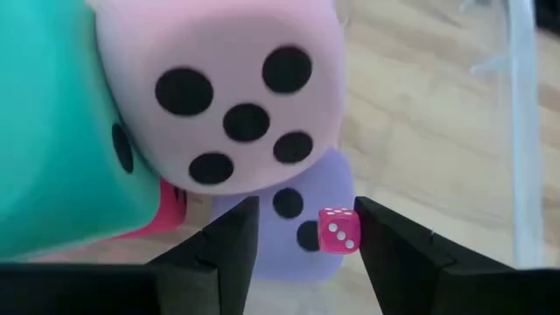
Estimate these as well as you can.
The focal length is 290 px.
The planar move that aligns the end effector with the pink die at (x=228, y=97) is 0.027 m to the left and 0.042 m up.
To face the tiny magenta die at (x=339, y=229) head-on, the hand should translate 0.009 m to the right and 0.001 m down.
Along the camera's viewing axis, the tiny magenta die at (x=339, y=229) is 0.097 m out.
